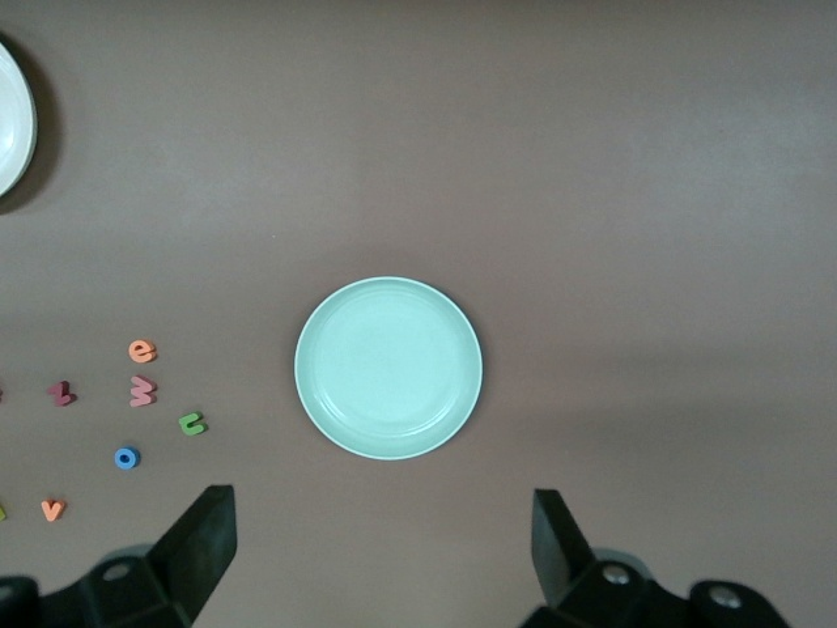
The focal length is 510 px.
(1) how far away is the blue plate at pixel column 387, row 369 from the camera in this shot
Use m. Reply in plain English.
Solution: The estimated depth of the blue plate at pixel column 387, row 369 from the camera is 0.554 metres.
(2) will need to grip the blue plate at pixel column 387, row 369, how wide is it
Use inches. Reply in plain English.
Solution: The real width of the blue plate at pixel column 387, row 369 is roughly 7.8 inches.
